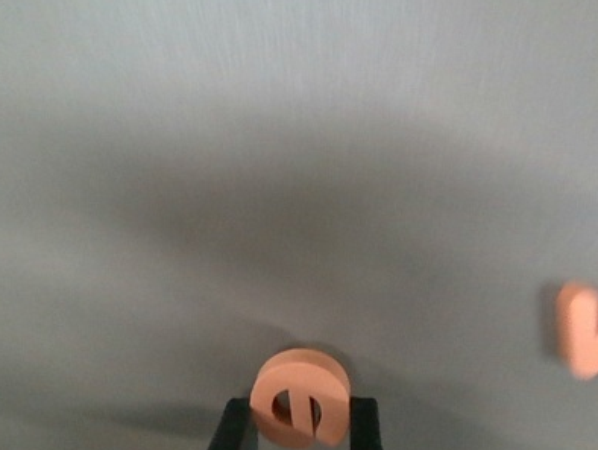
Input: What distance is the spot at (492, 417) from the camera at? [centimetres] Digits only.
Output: 17.1
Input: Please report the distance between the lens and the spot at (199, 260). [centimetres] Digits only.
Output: 15.8
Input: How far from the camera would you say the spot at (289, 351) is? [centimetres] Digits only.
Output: 15.1
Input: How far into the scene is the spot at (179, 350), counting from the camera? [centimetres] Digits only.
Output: 16.3
